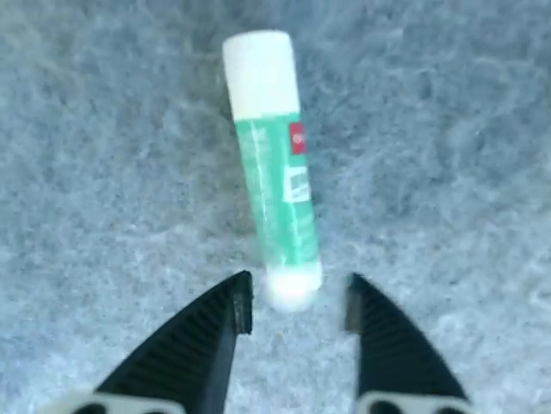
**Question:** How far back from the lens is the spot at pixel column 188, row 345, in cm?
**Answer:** approximately 9.2 cm

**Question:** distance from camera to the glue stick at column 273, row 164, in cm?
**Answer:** approximately 11.1 cm

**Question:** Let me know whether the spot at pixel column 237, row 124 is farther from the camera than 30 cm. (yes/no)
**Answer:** no

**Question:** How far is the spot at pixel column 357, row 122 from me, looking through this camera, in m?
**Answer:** approximately 0.127 m

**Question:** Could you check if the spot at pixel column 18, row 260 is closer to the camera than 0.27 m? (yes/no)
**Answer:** yes

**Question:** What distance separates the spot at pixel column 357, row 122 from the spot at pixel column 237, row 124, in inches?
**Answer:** approximately 1.6 in

